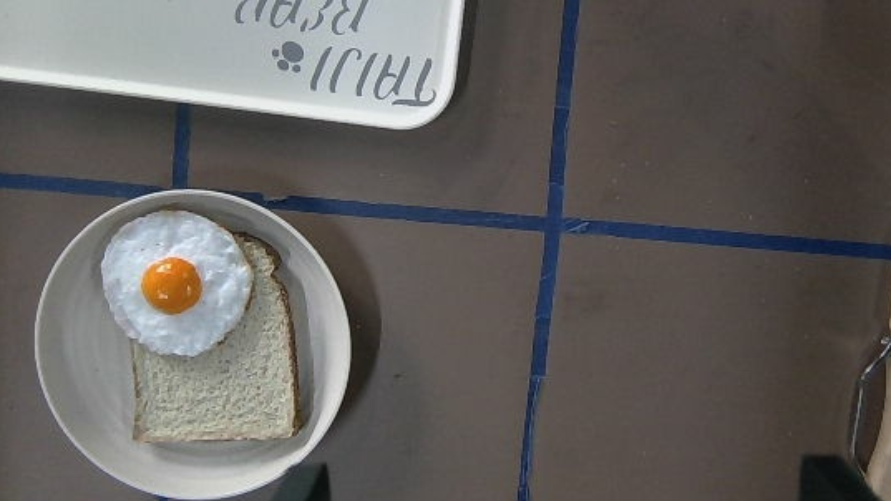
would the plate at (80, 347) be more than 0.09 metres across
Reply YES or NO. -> YES
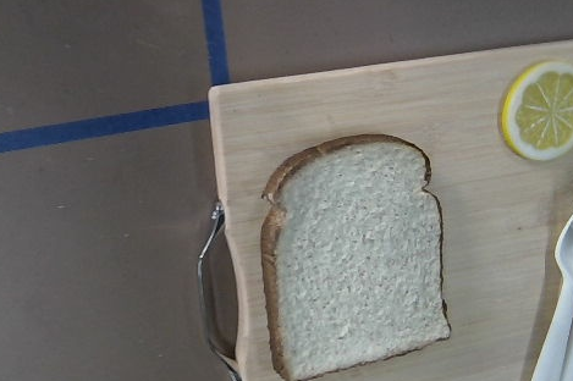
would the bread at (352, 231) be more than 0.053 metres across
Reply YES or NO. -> YES
